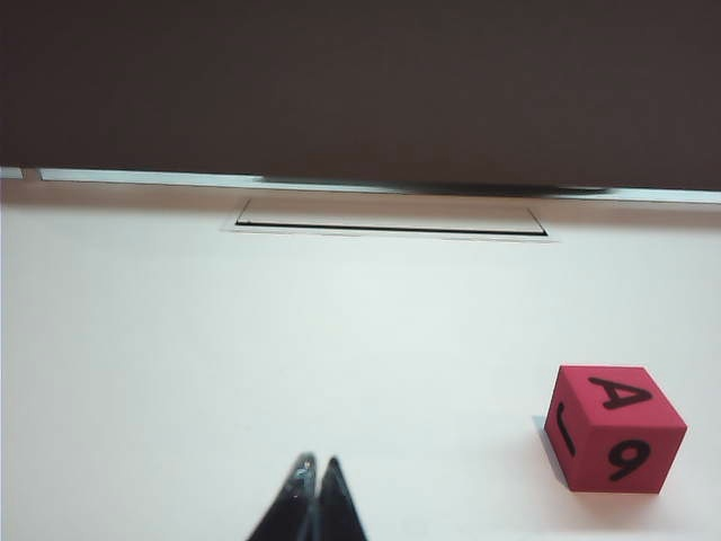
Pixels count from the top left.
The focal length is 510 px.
Where along the depth axis is the red block, counting from the camera? Reply in plain English. -> Looking through the camera, the red block is about 26.9 centimetres away.
Compute the lateral displacement of the red block from the center of the fingertips. Reply in plain English. -> The off-center distance of the red block from the gripper centerline is 13.6 centimetres to the right.
